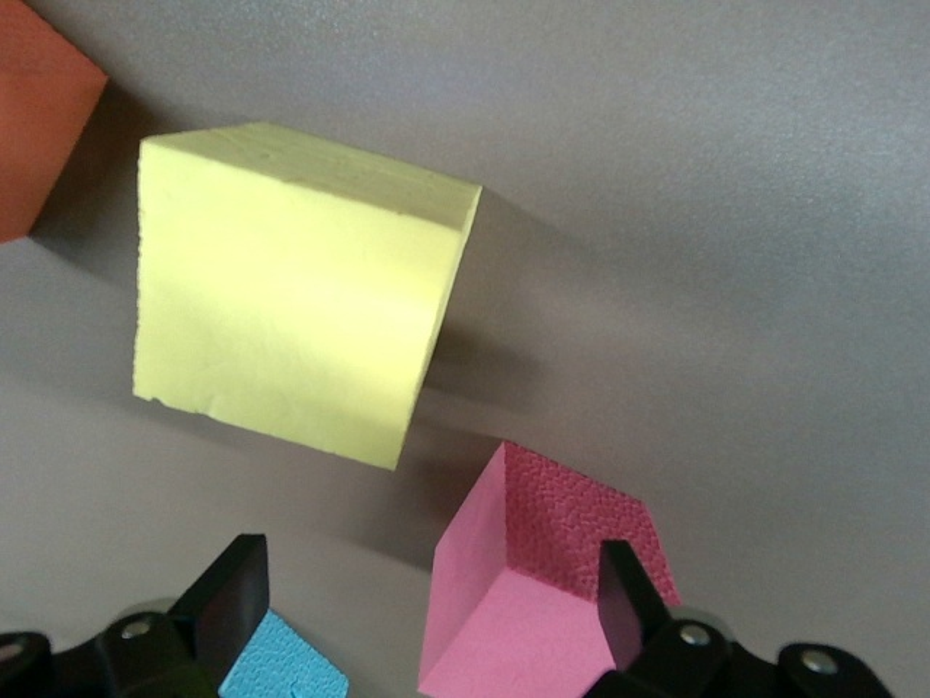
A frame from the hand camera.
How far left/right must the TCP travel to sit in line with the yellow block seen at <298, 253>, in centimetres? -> left: 2.4
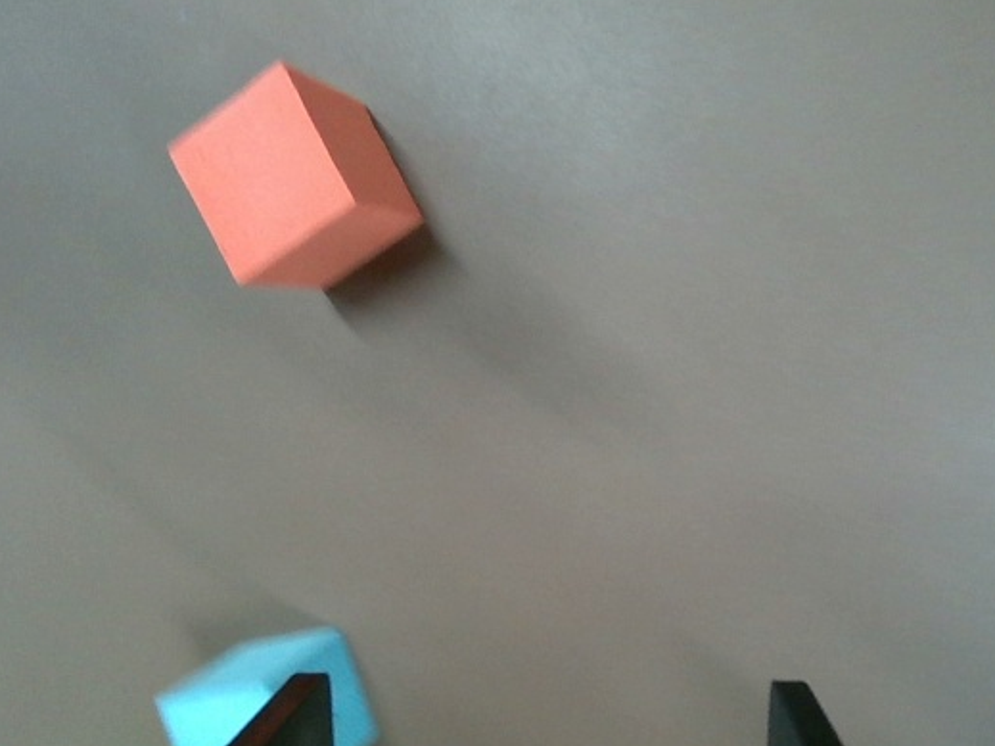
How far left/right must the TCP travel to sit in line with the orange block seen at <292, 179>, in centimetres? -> left: 10.6
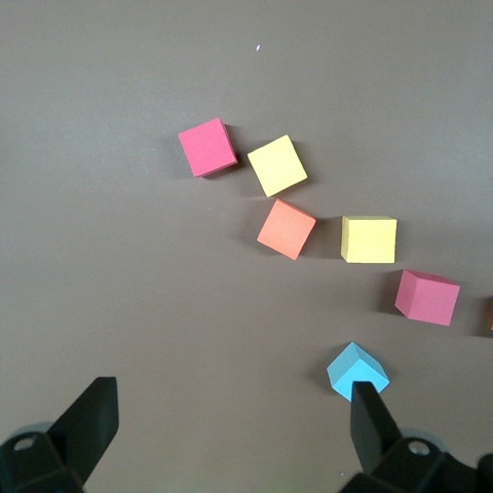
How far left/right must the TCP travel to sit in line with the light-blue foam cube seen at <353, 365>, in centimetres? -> right: 14.5
